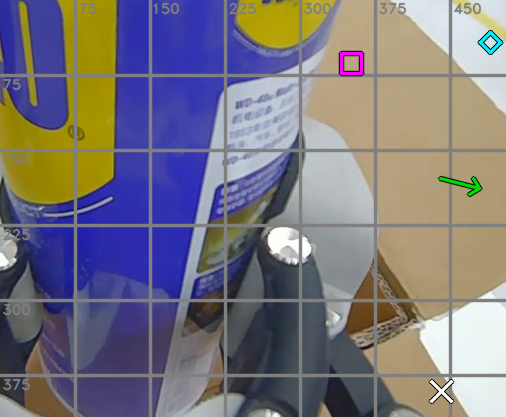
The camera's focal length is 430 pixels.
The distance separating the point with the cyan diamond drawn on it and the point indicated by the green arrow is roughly 2016 mm.
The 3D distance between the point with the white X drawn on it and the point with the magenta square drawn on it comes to 207 mm.
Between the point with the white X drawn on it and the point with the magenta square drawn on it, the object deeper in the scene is the point with the magenta square drawn on it.
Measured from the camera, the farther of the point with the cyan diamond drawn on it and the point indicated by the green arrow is the point with the cyan diamond drawn on it.
